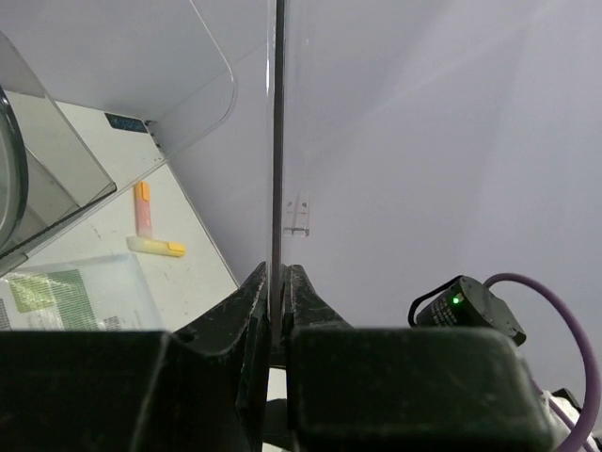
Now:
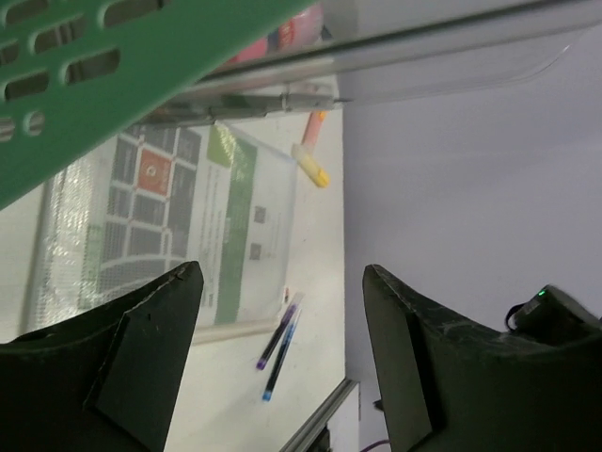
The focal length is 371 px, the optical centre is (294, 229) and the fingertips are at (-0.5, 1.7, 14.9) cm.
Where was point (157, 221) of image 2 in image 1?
out of view
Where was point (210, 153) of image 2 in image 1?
[21, 306]
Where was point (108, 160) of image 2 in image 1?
out of view
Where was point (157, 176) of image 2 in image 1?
out of view
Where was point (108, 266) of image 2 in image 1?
out of view
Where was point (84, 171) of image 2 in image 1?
out of view
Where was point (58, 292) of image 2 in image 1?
out of view
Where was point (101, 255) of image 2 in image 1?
out of view
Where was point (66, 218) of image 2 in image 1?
out of view
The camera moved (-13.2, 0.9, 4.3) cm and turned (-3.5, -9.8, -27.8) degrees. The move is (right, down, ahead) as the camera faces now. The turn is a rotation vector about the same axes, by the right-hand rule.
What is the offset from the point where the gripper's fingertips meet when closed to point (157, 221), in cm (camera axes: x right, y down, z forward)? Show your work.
In image 1: out of view, so can't triangulate
Estimated depth ≈ 32.4 cm
Right of the camera = (x − centre x) × depth / focal length = (157 − 294) × 32.4 / 371 = -12.0 cm
Down from the camera = (y − centre y) × depth / focal length = (221 − 229) × 32.4 / 371 = -0.7 cm
From the fingertips = (right, down, depth) − fingertips = (-12.0, -0.7, 32.4) − (-0.5, 1.7, 14.9) = (-11.5, -2.4, 17.5) cm
Between the fingers? no
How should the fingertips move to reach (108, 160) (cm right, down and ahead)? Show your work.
In image 1: out of view, so can't triangulate
Estimated depth ≈ 28.1 cm
Right of the camera = (x − centre x) × depth / focal length = (108 − 294) × 28.1 / 371 = -14.1 cm
Down from the camera = (y − centre y) × depth / focal length = (160 − 229) × 28.1 / 371 = -5.2 cm
From the fingertips = (right, down, depth) − fingertips = (-14.1, -5.2, 28.1) − (-0.5, 1.7, 14.9) = (-13.6, -6.9, 13.2) cm
Between the fingers? no
